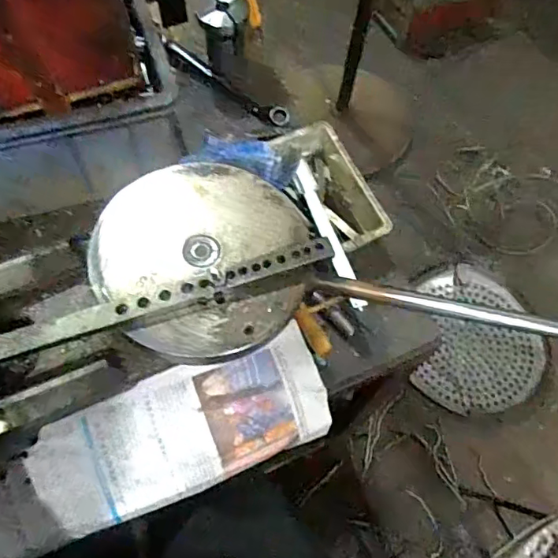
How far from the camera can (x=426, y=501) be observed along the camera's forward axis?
120.6cm

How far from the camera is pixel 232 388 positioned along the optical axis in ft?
1.723

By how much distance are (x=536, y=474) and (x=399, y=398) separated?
14.25 inches

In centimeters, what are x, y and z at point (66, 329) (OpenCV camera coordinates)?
(-16.7, 3.9, 41.3)

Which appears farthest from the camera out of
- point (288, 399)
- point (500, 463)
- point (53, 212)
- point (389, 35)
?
point (389, 35)

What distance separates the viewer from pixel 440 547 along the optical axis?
1.164 m

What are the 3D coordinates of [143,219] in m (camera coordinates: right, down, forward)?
(-0.123, -0.054, 0.478)

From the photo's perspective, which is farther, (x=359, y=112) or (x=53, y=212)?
(x=359, y=112)

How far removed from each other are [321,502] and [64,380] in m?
0.851

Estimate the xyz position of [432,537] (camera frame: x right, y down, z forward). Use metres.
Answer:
(0.342, 0.577, 1.175)

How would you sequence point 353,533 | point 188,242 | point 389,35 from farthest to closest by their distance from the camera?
1. point 389,35
2. point 353,533
3. point 188,242

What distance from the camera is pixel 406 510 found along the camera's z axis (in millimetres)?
1210

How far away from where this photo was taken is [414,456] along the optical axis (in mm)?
1247

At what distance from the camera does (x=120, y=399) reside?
0.505 m

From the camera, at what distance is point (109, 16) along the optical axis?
476 millimetres

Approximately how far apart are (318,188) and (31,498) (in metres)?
0.438

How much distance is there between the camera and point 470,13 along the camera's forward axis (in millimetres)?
1708

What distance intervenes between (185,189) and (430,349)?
3.323 feet

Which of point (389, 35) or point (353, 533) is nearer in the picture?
point (353, 533)

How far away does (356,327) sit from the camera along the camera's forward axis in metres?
0.588

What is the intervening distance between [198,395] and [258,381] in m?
0.062

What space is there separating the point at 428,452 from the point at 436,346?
26.5cm

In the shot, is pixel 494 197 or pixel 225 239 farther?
pixel 494 197
